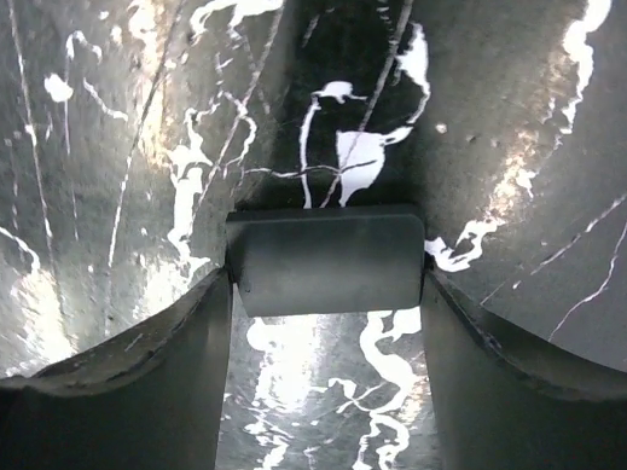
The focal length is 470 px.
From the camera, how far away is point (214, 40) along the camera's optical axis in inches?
4.42

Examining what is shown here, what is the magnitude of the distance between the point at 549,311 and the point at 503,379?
9.4cm

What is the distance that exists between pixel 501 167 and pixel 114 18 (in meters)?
0.104

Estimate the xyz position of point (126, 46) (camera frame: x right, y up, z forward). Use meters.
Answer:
(-0.045, 0.046, 0.115)

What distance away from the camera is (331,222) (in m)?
0.132

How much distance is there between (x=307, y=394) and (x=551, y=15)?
15.3 centimetres

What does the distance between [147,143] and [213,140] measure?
0.060ft

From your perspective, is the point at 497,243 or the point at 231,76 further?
the point at 497,243

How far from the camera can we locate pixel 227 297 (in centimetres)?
13.2

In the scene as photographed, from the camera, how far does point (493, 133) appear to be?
120 millimetres

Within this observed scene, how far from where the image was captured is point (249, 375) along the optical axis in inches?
7.27

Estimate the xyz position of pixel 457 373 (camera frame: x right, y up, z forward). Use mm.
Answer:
(30, -29, 99)

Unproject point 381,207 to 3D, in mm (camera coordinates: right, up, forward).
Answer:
(19, 8, 132)

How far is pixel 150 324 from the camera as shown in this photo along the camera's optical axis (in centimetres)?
10.1

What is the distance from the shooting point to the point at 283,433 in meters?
0.206

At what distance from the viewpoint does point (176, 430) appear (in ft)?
0.291

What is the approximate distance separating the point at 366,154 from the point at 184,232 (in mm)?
61

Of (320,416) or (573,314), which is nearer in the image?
(573,314)

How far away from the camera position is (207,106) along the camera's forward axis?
122 millimetres

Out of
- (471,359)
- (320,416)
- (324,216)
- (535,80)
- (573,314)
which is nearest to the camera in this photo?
(471,359)

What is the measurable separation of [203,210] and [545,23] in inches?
4.01

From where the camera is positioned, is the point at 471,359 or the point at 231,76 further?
the point at 231,76

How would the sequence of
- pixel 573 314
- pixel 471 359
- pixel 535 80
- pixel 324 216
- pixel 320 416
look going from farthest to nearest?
pixel 320 416
pixel 573 314
pixel 324 216
pixel 535 80
pixel 471 359
